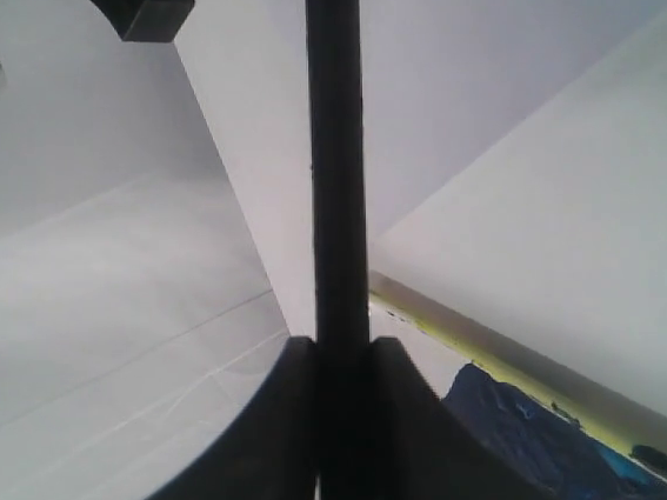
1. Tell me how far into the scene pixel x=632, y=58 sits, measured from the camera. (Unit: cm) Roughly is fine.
13 cm
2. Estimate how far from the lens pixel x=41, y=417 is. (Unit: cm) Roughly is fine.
58 cm
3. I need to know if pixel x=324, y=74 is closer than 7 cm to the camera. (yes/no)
no
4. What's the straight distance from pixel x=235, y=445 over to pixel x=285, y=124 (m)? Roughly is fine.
0.30 m
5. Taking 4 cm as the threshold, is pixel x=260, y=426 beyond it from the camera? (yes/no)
yes
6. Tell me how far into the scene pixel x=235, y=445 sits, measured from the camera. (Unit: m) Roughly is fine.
0.08 m
